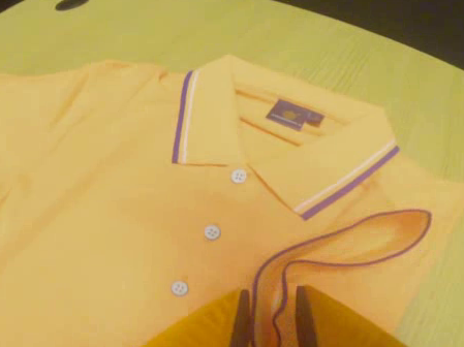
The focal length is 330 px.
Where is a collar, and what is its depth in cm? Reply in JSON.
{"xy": [318, 169], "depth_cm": 22.4}
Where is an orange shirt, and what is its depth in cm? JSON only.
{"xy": [158, 187], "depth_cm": 19.9}
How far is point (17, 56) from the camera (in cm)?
29.1
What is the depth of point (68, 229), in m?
0.17
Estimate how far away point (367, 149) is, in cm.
24.2
